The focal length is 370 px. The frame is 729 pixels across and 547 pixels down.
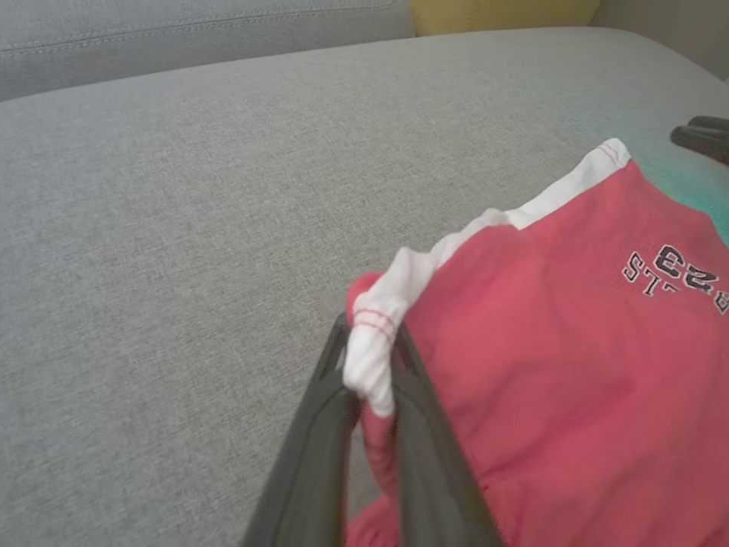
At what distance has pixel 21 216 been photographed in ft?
0.588

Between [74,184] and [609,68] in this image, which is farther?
[609,68]

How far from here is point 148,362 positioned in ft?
0.486

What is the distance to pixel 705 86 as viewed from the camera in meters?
0.421

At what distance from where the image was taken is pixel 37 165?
20.1cm

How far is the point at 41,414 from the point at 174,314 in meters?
0.059

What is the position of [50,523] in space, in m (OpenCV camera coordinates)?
(-0.105, 0.084, 0.116)

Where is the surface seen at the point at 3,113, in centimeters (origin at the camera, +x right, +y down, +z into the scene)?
(-23.0, -10.2, 23.0)

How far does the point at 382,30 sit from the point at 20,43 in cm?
40.3

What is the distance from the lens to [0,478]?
0.393ft

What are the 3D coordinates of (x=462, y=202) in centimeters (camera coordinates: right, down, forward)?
(5.9, -4.2, 22.2)

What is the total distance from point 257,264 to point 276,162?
0.074 meters

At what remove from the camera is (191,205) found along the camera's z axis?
0.194m

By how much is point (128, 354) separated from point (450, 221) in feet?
0.559

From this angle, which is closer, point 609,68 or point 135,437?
point 135,437

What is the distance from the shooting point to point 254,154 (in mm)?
223

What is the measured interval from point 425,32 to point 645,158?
0.424 m

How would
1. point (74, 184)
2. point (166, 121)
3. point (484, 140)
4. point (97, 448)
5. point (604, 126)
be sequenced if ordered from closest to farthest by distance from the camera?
point (97, 448) → point (74, 184) → point (166, 121) → point (484, 140) → point (604, 126)

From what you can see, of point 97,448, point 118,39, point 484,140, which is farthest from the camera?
point 118,39

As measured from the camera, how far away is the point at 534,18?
549mm

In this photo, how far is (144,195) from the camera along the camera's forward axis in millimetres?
195

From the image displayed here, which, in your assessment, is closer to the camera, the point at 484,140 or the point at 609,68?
the point at 484,140
